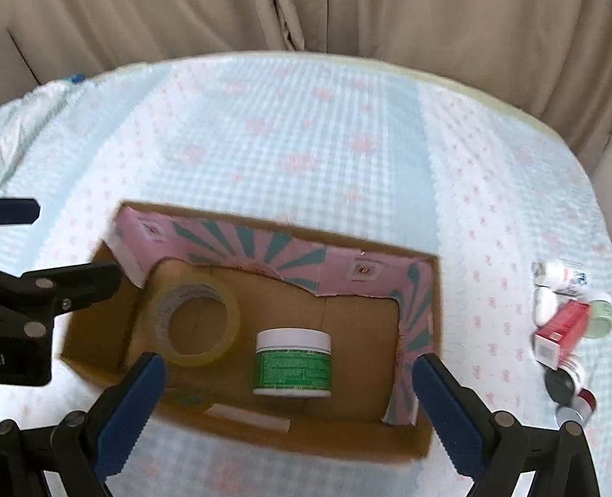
Prompt: What's the front-to-back distance from the cardboard box at (319, 442) to the surface at (201, 234), relative to the camera? Roughly is fine. Reply in plain English.
Response: The surface at (201, 234) is farther by 10 centimetres.

Prompt: Can you tell how far the surface at (199, 277) is from the camera? Roughly is fine. Reply in plain English.
Response: 28 centimetres.

Prompt: how far away is the surface at (308, 365) from the cardboard box at (319, 442)
Roughly is fine. Reply in plain English.
Response: Looks like 7 centimetres.

Prompt: What distance separates the surface at (301, 74) from the surface at (52, 226)? Roughly is fine. Reply in plain English.
Response: I get 56 centimetres.

Prompt: How much greater is the camera distance to the surface at (301, 74) than to the surface at (369, 329)? Roughly is fine. Reply in plain English.
Response: The surface at (301, 74) is farther by 24 centimetres.

Prompt: What's the camera's distance to the surface at (308, 365)? Roughly is fine. Reply in plain English.
Response: Its depth is about 22 centimetres.

Prompt: What distance is there between the surface at (201, 234) and the surface at (199, 277)? Roughly is fine. Reply in plain English.
Response: The distance is about 5 centimetres.

Prompt: Compare the surface at (52, 226) with the surface at (436, 71): which one is closer to the camera? Reply in plain English.
Response: That's the surface at (52, 226).

